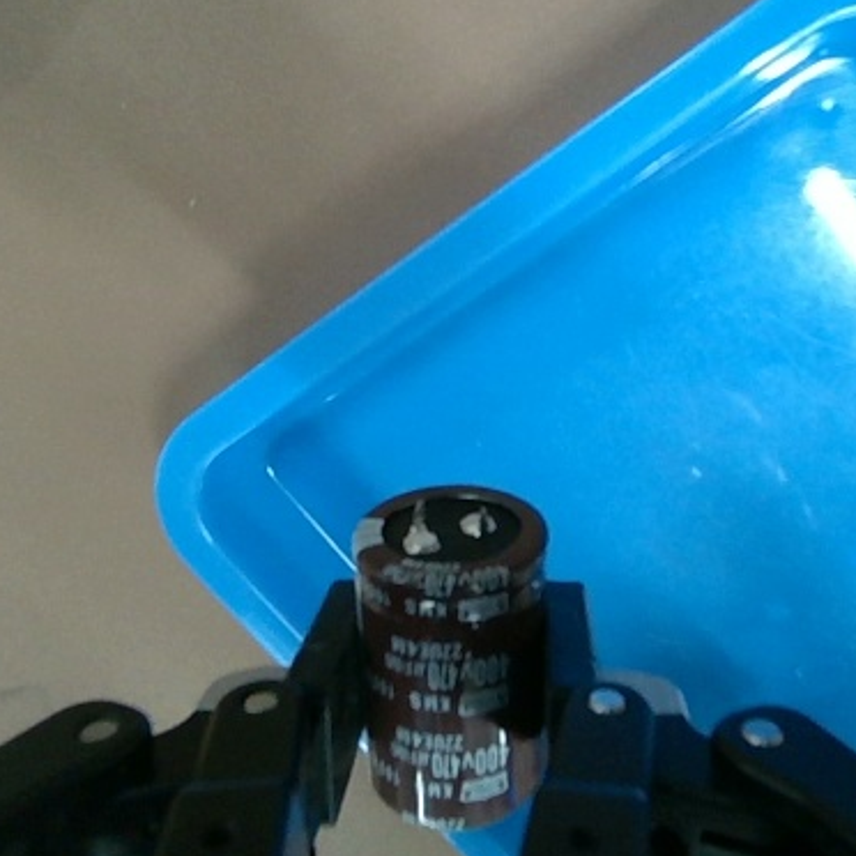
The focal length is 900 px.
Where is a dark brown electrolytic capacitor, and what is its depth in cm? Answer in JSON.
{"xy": [452, 654], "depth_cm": 13.2}
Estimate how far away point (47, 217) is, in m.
0.27
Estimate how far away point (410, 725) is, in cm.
13.6
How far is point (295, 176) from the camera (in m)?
0.26
